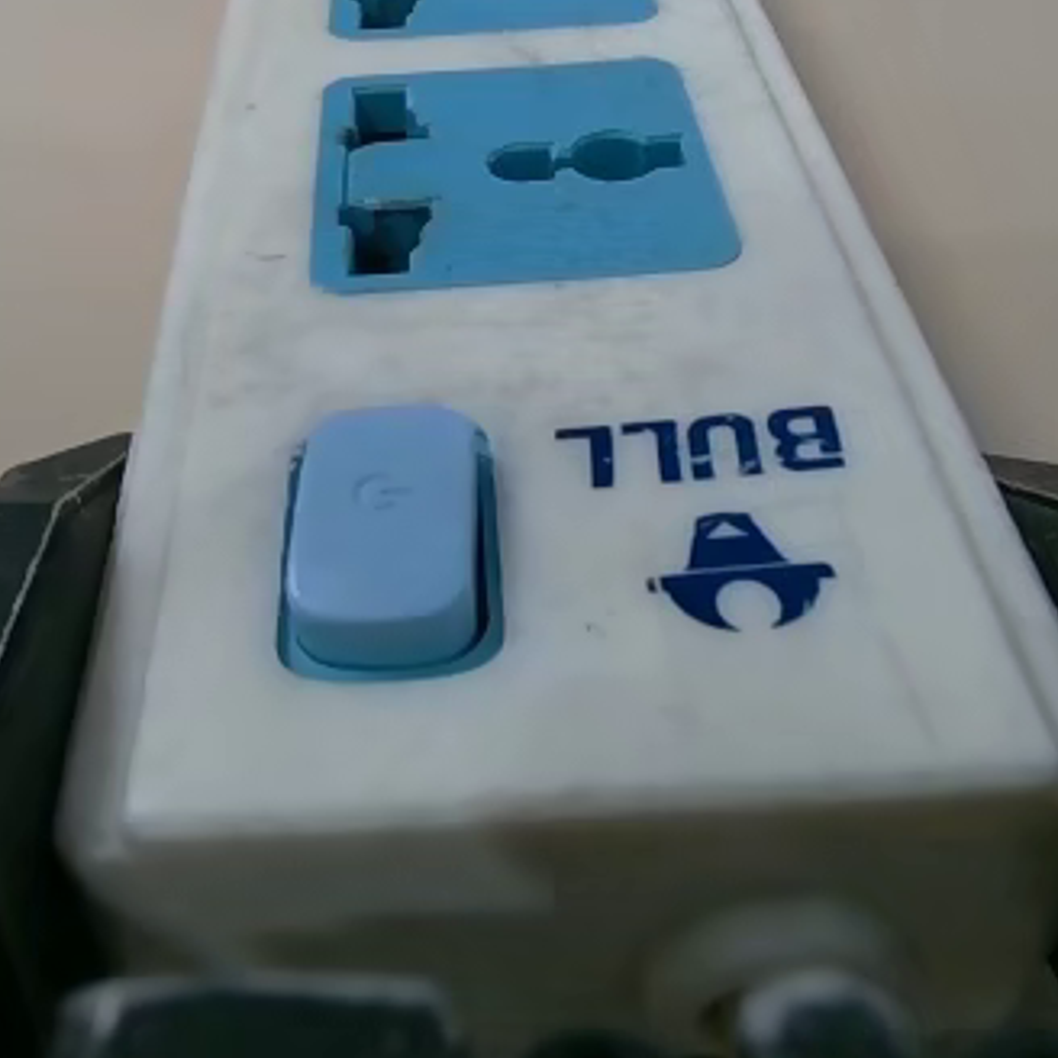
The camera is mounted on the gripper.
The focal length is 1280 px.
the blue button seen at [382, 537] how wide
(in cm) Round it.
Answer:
Approximately 1 cm.
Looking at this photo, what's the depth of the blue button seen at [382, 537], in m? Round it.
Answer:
Approximately 0.07 m.
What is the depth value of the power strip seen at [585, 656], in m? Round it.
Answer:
Approximately 0.07 m.
